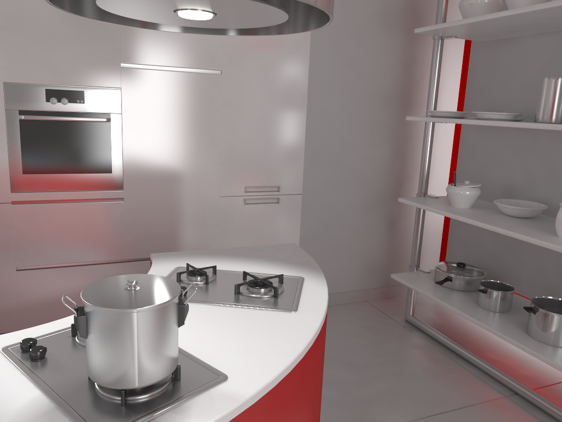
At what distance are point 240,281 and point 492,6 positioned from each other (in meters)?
2.11

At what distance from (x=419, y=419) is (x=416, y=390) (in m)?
0.26

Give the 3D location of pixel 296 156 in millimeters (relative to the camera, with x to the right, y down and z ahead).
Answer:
(107, -375, 3344)

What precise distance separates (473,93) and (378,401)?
2.07 m

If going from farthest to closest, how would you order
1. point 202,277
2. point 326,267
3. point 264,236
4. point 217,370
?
point 326,267 > point 264,236 > point 202,277 > point 217,370

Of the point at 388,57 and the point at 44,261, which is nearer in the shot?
the point at 44,261

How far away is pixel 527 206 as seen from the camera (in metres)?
2.75

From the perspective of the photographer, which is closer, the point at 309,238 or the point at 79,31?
the point at 79,31

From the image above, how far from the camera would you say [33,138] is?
8.84 feet

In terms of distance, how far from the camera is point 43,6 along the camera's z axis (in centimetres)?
259

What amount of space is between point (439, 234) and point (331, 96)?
1516 mm

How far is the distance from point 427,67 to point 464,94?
1.23 ft

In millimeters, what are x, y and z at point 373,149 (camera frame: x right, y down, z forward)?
(679, -454, 3576)

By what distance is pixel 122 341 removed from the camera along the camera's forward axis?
888 mm

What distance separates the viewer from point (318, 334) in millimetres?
1296

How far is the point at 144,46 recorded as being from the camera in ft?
9.25

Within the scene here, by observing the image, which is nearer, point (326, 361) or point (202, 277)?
point (202, 277)

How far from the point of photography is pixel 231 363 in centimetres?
110

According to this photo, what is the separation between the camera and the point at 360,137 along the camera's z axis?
351 cm

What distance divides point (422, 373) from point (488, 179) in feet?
4.30

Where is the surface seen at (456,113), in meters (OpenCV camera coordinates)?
(1.01, -0.56, 2.79)

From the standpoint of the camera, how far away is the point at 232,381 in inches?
40.5

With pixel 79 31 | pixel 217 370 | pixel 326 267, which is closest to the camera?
pixel 217 370
